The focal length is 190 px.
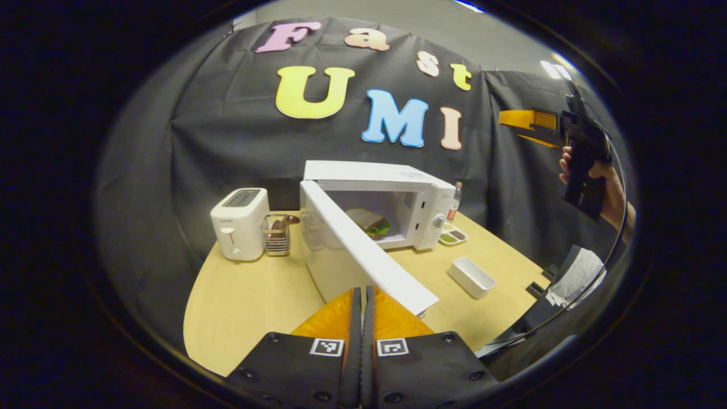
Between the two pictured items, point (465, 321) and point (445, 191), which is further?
point (445, 191)

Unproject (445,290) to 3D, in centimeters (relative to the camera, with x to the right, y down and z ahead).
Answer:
(23.3, 26.5, 43.2)

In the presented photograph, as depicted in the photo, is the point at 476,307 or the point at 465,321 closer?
the point at 465,321

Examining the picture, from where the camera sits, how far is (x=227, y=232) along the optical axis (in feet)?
1.23

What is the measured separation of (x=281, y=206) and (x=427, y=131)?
877 mm

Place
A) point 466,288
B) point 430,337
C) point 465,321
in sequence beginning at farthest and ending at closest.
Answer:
point 466,288 → point 465,321 → point 430,337

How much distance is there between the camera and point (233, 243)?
399mm

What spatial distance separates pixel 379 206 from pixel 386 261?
530mm

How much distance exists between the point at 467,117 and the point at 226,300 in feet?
5.02

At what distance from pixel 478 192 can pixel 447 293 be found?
3.105 feet

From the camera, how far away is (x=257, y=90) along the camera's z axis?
1.645 feet

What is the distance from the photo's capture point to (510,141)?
84.2 cm

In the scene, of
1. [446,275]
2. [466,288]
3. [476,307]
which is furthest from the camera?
[446,275]

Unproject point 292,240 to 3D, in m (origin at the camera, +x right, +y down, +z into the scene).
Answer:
(-0.246, 0.123, 0.589)

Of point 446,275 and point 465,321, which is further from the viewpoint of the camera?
point 446,275

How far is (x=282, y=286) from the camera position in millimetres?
392

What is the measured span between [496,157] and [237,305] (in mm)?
1523

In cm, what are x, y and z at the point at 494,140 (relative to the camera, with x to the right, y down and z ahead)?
(92.0, -54.8, 94.1)

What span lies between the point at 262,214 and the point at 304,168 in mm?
322

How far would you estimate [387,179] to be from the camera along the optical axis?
478 millimetres

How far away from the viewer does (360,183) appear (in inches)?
17.32

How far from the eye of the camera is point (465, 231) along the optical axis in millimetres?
780

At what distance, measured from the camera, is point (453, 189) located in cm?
50.5
